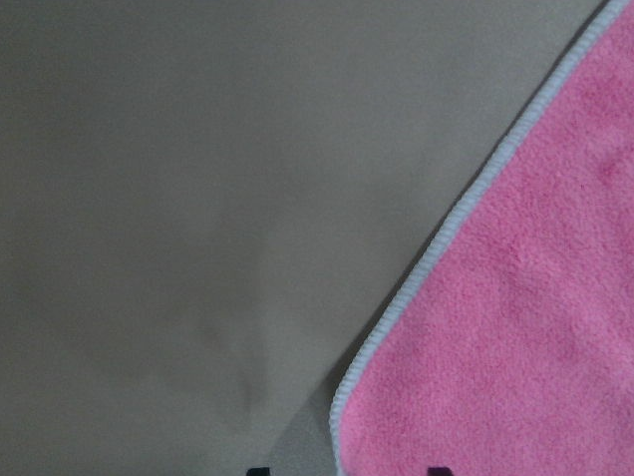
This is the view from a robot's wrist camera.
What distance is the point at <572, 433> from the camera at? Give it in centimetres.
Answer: approximately 18.8 centimetres
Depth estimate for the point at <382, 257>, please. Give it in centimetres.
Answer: approximately 17.9 centimetres
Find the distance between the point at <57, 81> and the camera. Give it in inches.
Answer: approximately 6.3 inches
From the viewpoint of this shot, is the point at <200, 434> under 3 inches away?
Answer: no
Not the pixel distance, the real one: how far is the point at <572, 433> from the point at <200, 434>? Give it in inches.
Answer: approximately 5.9 inches
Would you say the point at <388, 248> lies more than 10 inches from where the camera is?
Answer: no
